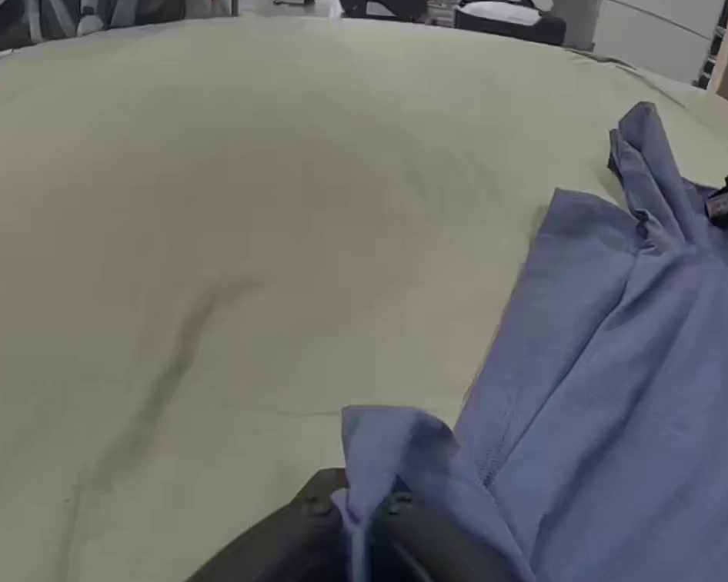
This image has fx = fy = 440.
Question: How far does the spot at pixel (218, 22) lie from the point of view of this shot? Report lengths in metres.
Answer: 0.679m

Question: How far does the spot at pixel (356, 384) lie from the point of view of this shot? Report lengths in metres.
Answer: 0.177m

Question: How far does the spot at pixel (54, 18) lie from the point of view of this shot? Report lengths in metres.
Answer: 0.651m

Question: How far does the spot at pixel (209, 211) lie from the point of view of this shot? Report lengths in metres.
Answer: 0.252m

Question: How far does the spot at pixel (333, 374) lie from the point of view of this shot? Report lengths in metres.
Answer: 0.179m

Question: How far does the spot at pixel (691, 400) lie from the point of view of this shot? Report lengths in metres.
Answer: 0.166m

